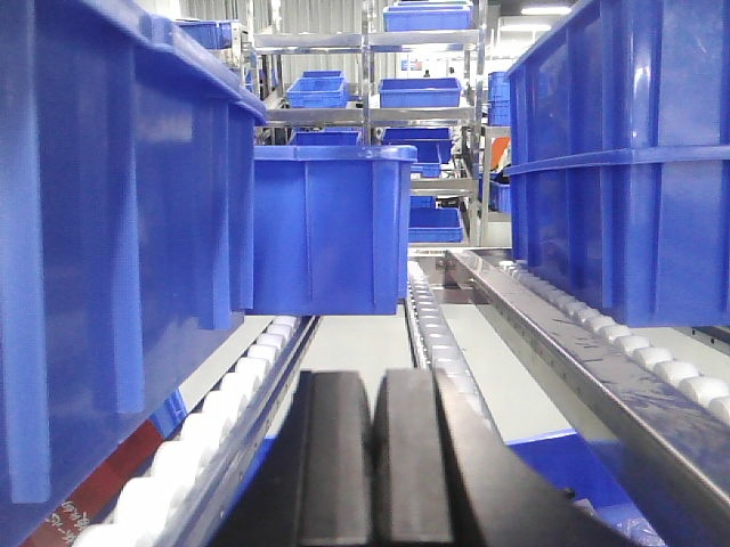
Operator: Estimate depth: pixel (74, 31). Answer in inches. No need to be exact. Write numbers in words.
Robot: eight inches
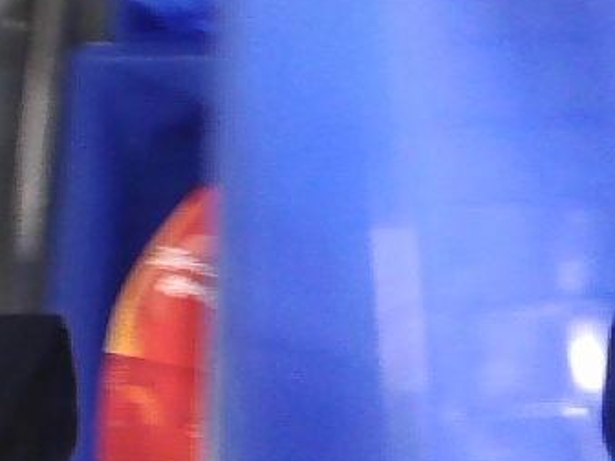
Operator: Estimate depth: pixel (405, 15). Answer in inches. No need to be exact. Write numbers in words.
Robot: twelve inches
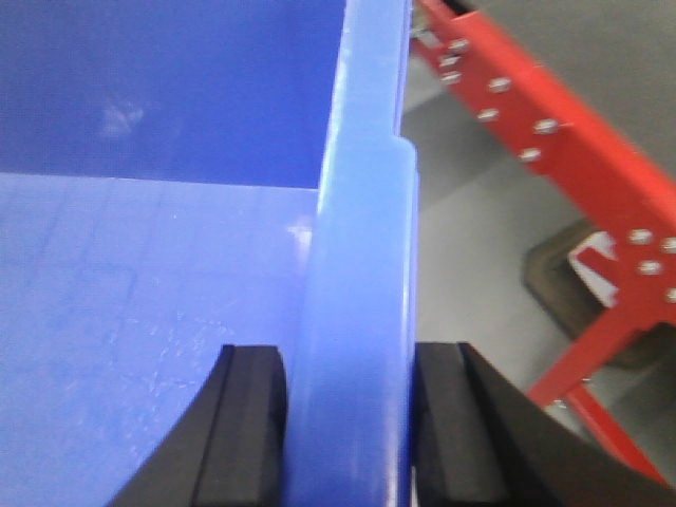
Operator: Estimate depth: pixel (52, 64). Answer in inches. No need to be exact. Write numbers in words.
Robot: ten inches
